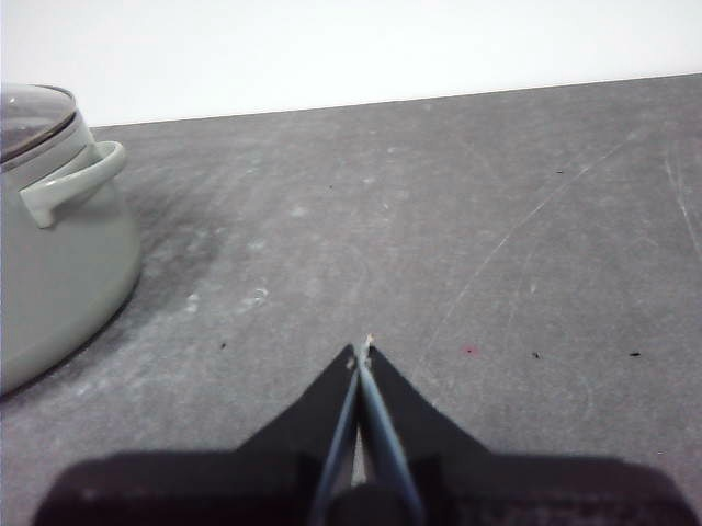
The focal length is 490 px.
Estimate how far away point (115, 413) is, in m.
0.287
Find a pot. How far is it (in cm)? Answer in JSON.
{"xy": [71, 252], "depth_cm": 30.1}
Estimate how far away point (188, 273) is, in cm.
40.6
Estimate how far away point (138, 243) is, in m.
0.387
